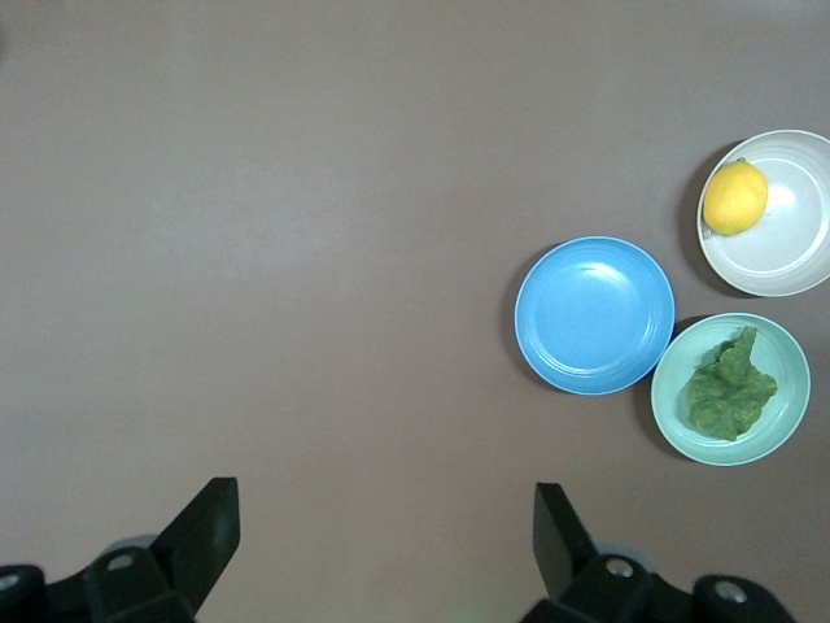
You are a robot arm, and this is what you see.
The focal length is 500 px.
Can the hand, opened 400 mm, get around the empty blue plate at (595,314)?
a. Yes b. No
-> a
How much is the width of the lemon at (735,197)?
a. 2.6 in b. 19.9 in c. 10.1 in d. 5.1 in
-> a
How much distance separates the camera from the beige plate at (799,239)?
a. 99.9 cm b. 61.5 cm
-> b
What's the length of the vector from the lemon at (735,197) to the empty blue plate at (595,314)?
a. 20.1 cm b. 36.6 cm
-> a
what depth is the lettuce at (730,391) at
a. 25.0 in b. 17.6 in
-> a
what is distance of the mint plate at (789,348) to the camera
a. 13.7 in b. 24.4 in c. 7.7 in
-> b
